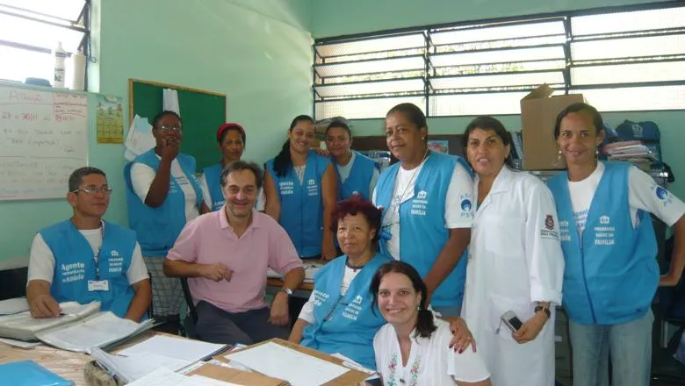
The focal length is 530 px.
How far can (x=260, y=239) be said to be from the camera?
2.73 meters

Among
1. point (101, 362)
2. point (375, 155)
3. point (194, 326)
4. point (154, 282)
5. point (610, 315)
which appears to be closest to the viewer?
point (101, 362)

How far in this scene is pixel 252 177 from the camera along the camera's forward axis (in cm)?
264

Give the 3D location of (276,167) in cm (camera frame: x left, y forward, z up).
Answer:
(44, 352, 17)

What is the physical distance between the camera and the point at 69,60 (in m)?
3.25

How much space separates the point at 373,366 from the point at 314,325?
0.32 metres

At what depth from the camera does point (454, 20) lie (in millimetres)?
4898

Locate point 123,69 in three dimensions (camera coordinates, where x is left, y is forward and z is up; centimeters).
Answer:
(144, 349, 81)

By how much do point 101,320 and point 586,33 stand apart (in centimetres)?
421

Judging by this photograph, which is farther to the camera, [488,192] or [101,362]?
[488,192]

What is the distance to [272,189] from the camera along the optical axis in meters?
3.48

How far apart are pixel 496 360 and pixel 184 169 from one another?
2.23 meters

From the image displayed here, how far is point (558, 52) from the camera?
179 inches

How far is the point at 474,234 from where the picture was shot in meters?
2.15

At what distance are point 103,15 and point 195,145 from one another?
1.11 m

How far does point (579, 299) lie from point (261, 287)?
4.85 feet

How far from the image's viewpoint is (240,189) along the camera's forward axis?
8.55ft

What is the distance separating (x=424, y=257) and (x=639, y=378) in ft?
3.03

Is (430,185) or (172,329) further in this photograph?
(172,329)

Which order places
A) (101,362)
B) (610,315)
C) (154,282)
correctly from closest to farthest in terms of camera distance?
1. (101,362)
2. (610,315)
3. (154,282)

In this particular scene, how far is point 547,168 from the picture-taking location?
3562 millimetres

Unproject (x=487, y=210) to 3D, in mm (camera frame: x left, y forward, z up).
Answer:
(-579, 2119, -72)

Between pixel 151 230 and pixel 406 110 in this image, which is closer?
pixel 406 110
